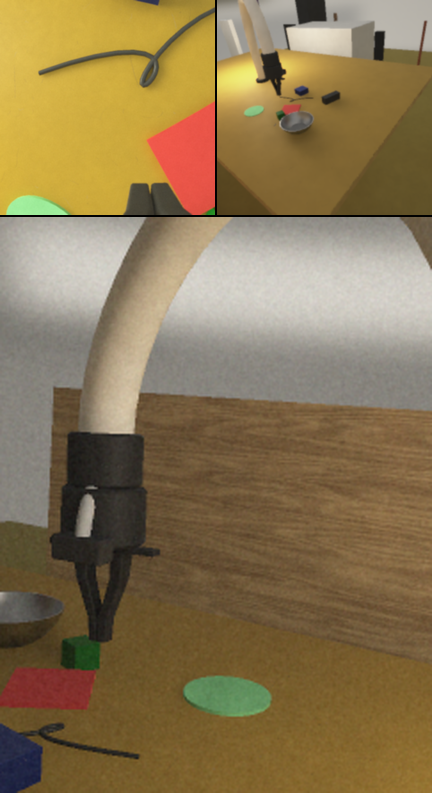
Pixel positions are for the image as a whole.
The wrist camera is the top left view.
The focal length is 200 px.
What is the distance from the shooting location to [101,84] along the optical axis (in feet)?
0.515

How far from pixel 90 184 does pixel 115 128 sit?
55 millimetres

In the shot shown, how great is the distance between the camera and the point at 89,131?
6.31 inches

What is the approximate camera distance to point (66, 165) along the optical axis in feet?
0.541

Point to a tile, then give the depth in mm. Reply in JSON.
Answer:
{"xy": [210, 154], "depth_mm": 140}

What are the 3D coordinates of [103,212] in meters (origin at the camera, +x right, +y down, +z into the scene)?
(-0.006, 0.096, 0.162)

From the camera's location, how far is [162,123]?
15.1cm

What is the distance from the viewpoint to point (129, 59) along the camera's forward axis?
0.153 m

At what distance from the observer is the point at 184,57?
0.146 metres

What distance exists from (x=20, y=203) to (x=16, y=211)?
0.014m

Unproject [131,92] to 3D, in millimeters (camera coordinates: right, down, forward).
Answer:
(19, -12, 154)

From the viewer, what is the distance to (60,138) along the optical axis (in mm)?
164

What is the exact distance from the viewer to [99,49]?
0.156 metres
